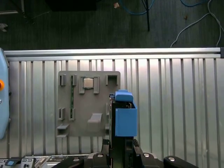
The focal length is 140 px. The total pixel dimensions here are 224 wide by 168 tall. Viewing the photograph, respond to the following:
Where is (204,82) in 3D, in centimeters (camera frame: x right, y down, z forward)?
(32.3, -1.2, 47.8)

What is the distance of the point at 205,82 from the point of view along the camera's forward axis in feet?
1.569

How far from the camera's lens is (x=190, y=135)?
47.1 cm

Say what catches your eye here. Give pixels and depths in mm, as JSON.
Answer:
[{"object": "bench", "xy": [175, 105], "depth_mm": 472}, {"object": "grey fixture", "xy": [89, 105], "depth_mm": 458}]

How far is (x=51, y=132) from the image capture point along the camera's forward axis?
0.458 meters

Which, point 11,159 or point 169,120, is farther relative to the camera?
point 169,120

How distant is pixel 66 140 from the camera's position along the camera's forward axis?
45.8 cm

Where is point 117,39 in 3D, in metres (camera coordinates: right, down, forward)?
(0.052, -0.421, 1.269)

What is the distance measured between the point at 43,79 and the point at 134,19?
110.2cm

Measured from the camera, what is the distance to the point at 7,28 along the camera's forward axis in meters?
1.254

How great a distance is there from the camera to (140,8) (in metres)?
1.288

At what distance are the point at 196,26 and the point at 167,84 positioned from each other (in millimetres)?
1187

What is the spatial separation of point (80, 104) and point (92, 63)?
14.2 centimetres

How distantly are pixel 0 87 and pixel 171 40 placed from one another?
1329 mm

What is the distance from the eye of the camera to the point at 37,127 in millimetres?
458

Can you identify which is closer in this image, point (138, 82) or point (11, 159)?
point (11, 159)

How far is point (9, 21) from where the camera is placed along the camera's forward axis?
126.1 cm
